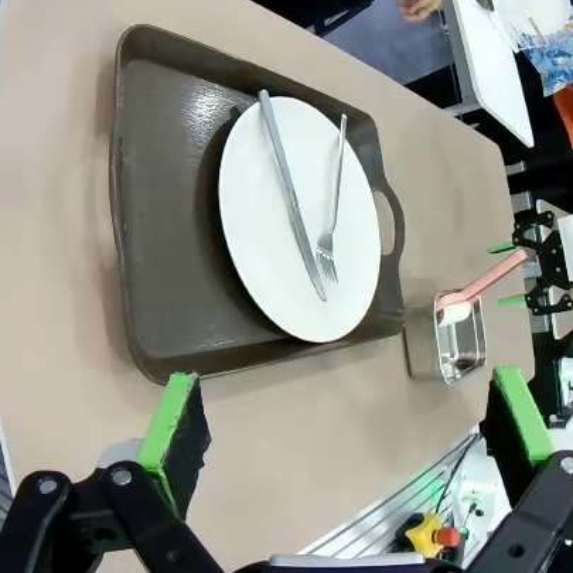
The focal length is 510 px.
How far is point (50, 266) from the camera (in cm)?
31.3
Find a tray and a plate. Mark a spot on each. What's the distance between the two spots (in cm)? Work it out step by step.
Tray: at (193, 319), depth ≈ 40.8 cm
Plate: at (262, 246), depth ≈ 46.7 cm
Difference in the image plane ≈ 7.7 cm
Depth difference = 46.7 - 40.8 = 5.9 cm
Distance = √(difference in the image plane² + depth difference²) = √(7.7² + 5.9²) = 9.7 cm
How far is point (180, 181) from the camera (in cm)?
42.1
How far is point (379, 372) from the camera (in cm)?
62.1
